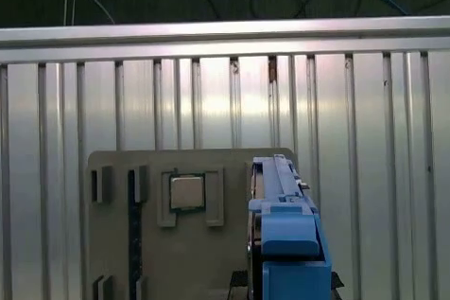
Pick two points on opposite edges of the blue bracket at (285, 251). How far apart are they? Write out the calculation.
Real size: about 2.1 cm
Edge pixels: (262, 254), (327, 248)
Apparent size = sqrt((327 - 262)^2 + (254 - 248)^2) = 65 px
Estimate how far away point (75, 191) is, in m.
0.385
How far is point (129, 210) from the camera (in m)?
0.354
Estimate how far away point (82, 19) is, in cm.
123.6
